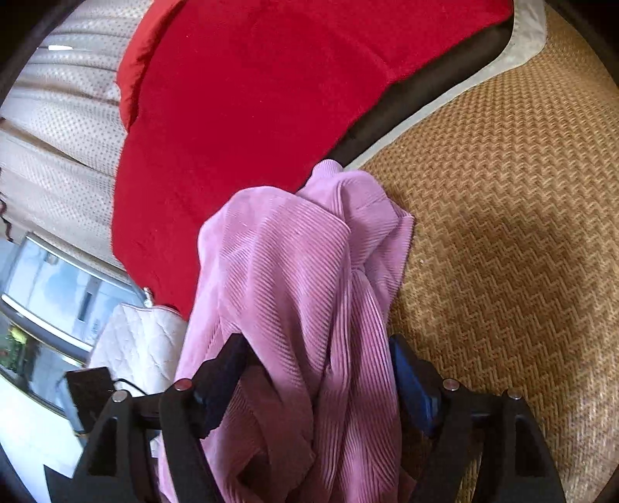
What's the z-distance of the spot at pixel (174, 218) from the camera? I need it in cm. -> 48.9cm
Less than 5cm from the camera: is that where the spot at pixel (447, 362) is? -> no
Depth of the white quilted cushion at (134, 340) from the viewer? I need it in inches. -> 28.6in
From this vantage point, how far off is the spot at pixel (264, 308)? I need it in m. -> 0.098m
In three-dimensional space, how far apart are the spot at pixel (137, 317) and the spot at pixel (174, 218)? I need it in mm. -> 590mm
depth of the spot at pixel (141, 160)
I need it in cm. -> 44.9cm
